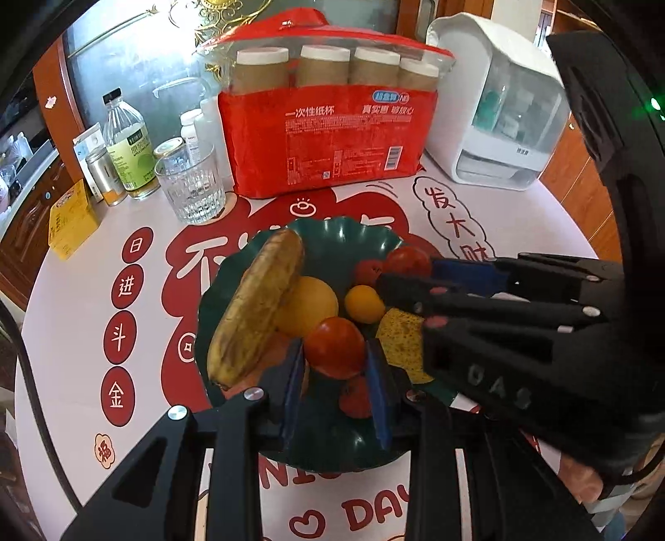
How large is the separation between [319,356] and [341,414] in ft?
0.342

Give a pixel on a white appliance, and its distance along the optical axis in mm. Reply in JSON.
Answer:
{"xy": [499, 104], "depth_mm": 257}

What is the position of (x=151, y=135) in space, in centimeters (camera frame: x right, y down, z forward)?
(-30.3, -24.8, 29.8)

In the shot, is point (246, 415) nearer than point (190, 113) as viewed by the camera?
Yes

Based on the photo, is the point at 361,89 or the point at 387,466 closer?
the point at 387,466

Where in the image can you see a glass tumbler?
(189, 187)

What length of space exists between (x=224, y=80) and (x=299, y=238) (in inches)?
7.87

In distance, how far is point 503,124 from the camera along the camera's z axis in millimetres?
280

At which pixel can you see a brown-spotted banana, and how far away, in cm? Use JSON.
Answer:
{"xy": [258, 308], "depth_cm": 13.8}

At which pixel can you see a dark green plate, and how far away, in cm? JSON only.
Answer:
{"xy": [337, 237], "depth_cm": 26.7}

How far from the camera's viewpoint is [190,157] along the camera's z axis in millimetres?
314

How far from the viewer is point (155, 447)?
0.159ft

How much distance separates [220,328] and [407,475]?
0.189 meters

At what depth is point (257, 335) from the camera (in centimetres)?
13.4

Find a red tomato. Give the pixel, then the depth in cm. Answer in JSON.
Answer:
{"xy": [336, 348], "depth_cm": 11.2}

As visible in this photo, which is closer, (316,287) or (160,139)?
(316,287)

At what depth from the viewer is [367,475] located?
164 millimetres

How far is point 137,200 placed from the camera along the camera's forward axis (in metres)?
0.328

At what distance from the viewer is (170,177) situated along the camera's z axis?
0.231 meters

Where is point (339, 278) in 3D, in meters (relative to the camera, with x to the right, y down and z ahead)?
(0.008, -0.003, 0.252)

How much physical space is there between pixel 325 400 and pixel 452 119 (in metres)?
0.407

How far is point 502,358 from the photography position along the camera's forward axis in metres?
0.047

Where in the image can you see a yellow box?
(71, 221)
